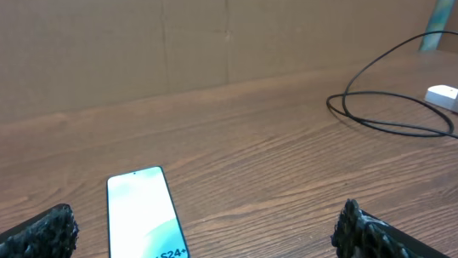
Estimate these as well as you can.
### how much do we translate the arm in the plane perpendicular to the gripper's axis to target the phone seen at column 147, row 242
Round it. Use a full sentence.
To point right at the phone seen at column 147, row 242, I need to shift 6 centimeters left and 16 centimeters down.

### Tell me the distance from the viewpoint to the phone seen at column 147, row 242. Round it. Use a full sentence.
From where the picture was taken, the phone seen at column 147, row 242 is about 28 centimeters away.

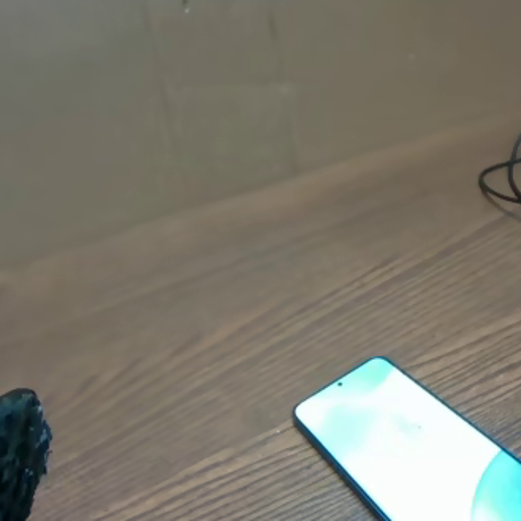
### how much do we translate the arm in the plane perpendicular to the gripper's axis to target the phone seen at column 429, row 472
Round it. Use a full sentence.
To point right at the phone seen at column 429, row 472, I need to shift 7 centimeters right and 15 centimeters down.

### Tell me the distance from the viewpoint to the phone seen at column 429, row 472. Round it. Use a full sentence.
From where the picture was taken, the phone seen at column 429, row 472 is about 27 centimeters away.

